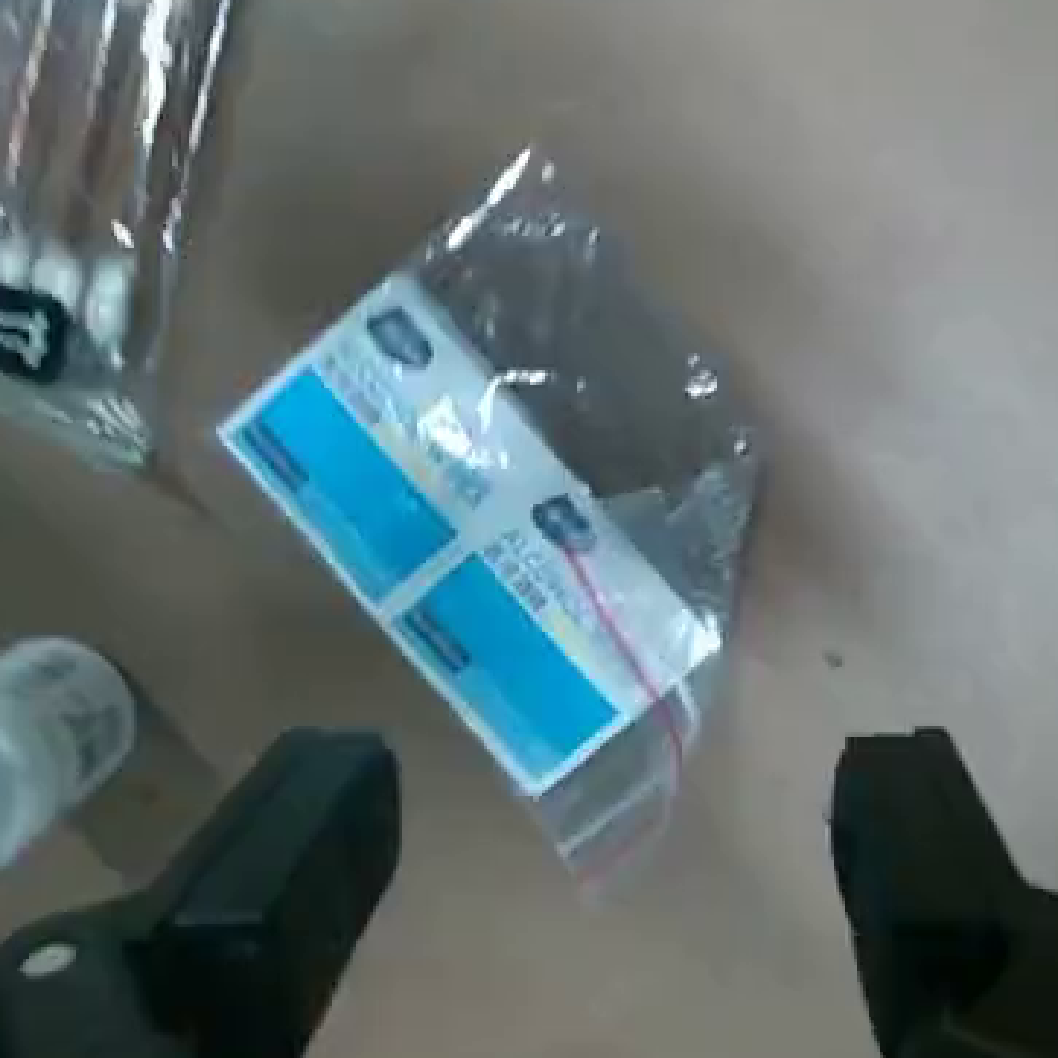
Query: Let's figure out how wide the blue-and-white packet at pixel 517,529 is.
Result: approximately 4.4 in
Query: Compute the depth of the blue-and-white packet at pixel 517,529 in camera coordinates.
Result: approximately 9.7 in
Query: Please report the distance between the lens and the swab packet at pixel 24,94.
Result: approximately 9.3 in
